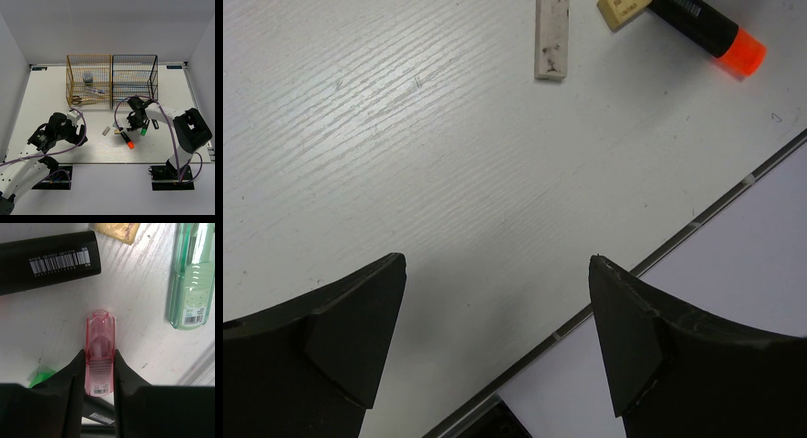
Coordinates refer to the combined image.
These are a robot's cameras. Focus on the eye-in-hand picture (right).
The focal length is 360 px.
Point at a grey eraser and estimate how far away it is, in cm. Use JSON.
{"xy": [552, 38], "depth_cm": 24.1}
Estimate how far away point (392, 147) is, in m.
0.231
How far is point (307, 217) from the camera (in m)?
0.222
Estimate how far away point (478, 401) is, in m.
0.265
